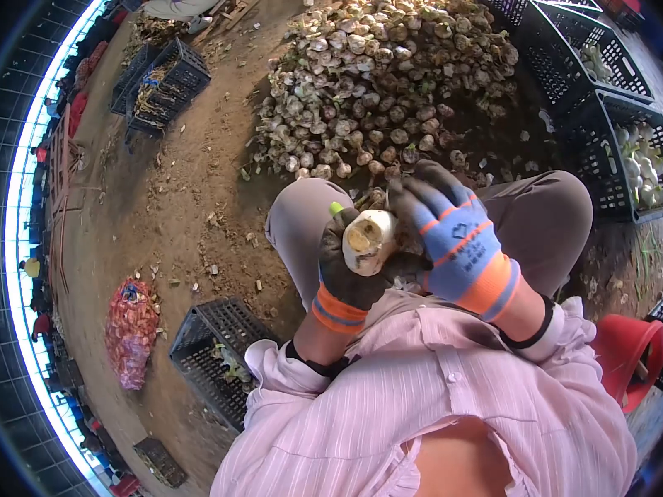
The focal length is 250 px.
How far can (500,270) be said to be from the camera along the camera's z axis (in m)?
0.18

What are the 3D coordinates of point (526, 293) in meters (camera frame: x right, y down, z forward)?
(0.188, 0.045, 0.189)

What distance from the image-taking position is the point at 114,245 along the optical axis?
1208mm

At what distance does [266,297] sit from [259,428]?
26.26 inches

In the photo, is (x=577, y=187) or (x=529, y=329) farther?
(x=577, y=187)

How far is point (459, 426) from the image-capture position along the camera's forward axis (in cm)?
15.6

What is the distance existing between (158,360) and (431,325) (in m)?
1.44

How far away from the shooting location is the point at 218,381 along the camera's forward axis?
0.78 m

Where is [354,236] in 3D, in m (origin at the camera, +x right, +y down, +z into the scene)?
(0.020, -0.010, 0.221)

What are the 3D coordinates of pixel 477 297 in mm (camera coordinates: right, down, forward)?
(121, 42, 184)

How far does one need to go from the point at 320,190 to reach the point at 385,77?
53.3 cm

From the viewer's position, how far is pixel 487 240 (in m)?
0.19

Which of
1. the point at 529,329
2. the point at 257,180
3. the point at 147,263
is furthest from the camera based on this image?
the point at 147,263

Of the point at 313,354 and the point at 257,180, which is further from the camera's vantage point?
the point at 257,180

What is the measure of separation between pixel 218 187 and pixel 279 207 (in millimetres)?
673

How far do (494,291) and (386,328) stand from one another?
0.19m

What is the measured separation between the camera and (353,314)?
0.899 ft

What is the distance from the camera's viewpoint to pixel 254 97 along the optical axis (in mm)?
852

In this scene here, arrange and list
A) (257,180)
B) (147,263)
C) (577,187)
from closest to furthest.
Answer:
(577,187) < (257,180) < (147,263)

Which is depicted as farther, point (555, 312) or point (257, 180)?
point (257, 180)

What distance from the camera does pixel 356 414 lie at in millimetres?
193

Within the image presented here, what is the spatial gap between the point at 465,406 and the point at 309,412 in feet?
0.47

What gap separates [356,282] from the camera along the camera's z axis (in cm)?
26.5
